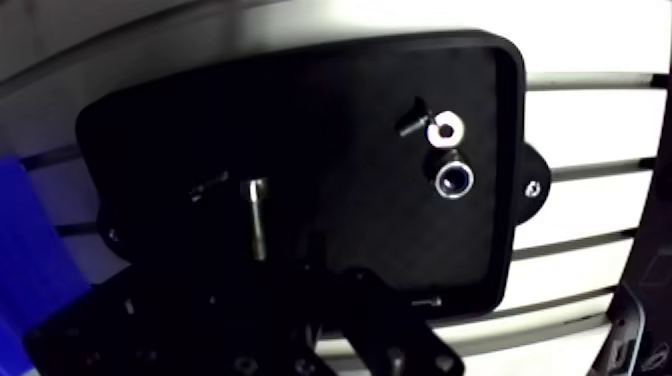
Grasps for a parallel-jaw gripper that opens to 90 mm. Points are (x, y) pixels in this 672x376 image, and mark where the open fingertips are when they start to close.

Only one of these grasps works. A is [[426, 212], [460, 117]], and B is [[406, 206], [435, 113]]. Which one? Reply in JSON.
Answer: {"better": "A", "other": "slips"}

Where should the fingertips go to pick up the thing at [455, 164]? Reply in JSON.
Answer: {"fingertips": [[415, 161], [482, 173]]}

